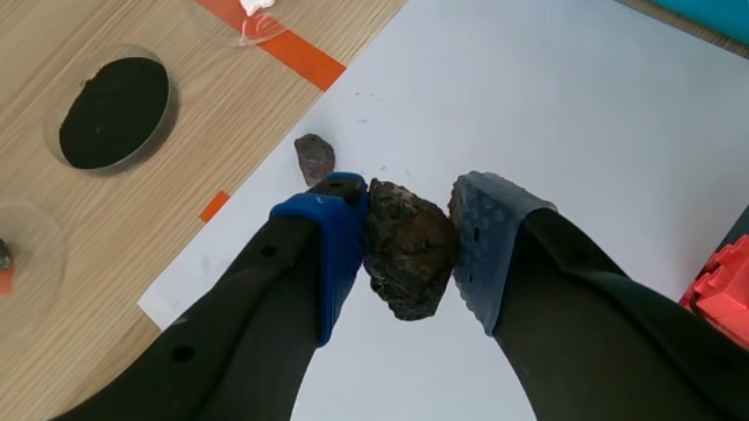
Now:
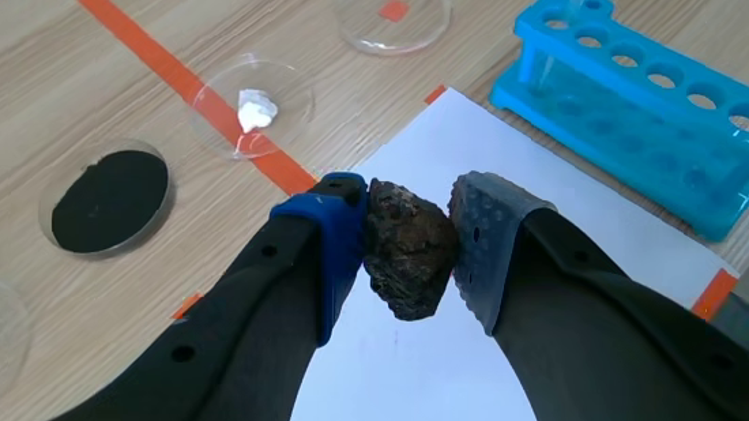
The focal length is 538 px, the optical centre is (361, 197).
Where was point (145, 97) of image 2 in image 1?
out of view
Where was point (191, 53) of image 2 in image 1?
out of view
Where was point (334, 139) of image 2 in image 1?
[345, 10]
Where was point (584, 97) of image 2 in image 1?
out of view
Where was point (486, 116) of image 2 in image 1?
out of view
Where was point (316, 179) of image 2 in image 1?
[330, 56]
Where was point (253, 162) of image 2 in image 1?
[262, 47]
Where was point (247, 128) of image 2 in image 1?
[250, 11]
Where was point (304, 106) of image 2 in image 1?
out of view
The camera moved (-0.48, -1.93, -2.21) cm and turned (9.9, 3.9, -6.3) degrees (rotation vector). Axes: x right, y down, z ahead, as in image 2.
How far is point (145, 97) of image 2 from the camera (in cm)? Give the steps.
In image 1: out of view, so can't triangulate
Estimated depth ≈ 40.6 cm
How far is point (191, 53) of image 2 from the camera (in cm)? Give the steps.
In image 1: out of view, so can't triangulate
Estimated depth ≈ 42.5 cm
